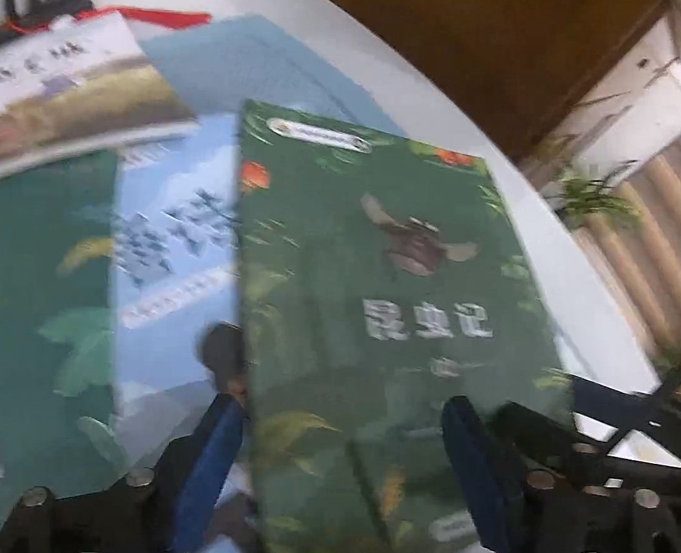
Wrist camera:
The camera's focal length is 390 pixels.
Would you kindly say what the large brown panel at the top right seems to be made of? Wood
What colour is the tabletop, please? White
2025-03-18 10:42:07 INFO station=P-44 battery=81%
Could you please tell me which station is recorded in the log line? The station recorded is P-44.
Which is closer to the camera if you compare the blue mat at column 268, row 66 and the landscape cover at column 30, row 122? the landscape cover
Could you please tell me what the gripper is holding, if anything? The gripper doesn't appear to be holding anything; its jaws are open over a book.
